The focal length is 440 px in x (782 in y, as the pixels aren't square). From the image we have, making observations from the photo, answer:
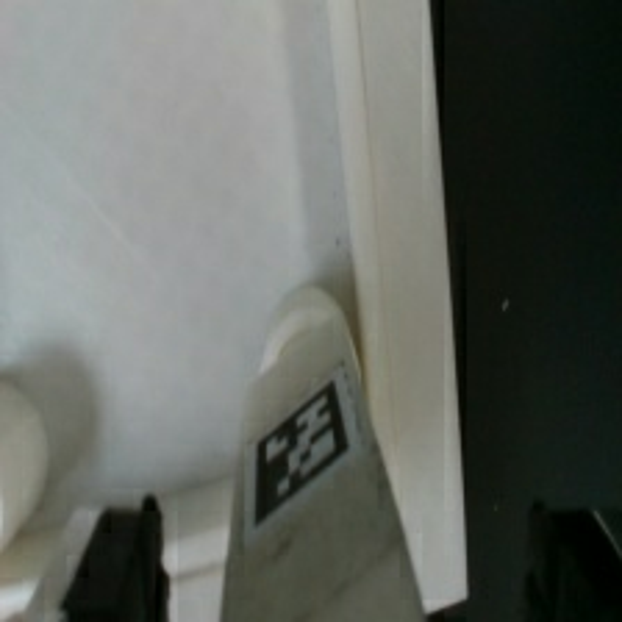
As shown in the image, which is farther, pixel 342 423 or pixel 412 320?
pixel 412 320

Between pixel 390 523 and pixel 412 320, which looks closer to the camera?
pixel 390 523

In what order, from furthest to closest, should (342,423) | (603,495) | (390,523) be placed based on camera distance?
(603,495), (342,423), (390,523)

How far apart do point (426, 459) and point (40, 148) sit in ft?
0.475

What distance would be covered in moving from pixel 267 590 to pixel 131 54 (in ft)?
0.399

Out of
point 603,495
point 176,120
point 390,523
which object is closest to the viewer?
point 390,523

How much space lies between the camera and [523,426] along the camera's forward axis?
0.170 metres

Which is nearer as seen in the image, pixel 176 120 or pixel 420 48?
pixel 420 48

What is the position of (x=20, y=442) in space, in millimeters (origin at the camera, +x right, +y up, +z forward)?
(-102, -27, 153)

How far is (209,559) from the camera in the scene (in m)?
0.142

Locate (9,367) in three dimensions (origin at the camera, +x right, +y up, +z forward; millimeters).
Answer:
(-112, -13, 160)

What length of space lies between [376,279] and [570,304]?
84 millimetres

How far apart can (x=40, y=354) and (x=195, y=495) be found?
6.4 cm

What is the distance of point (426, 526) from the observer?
0.471ft

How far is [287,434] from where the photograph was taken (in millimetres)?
100

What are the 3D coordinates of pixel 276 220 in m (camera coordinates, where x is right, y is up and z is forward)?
(-0.014, 0.017, 0.158)

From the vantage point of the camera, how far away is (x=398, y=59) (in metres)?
0.130

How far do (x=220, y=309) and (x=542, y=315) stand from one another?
0.396ft

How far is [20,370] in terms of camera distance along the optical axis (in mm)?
160

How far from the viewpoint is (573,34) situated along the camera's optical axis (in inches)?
6.24

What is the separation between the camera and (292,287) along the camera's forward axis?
0.160 metres

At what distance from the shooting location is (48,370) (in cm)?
16.1

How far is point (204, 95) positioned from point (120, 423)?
74 mm
